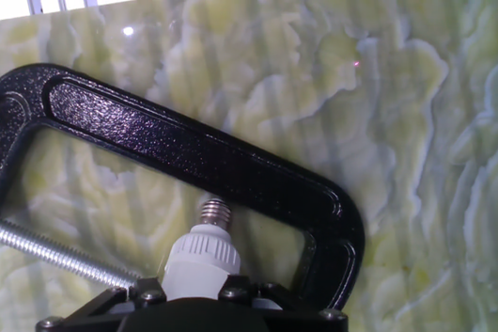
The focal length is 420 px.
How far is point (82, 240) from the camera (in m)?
0.314
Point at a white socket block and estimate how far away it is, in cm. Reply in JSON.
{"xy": [204, 259], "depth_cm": 26.5}
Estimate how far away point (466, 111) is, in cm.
34.7
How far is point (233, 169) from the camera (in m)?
0.313
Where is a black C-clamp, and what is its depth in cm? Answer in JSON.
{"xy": [43, 95], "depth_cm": 29.9}
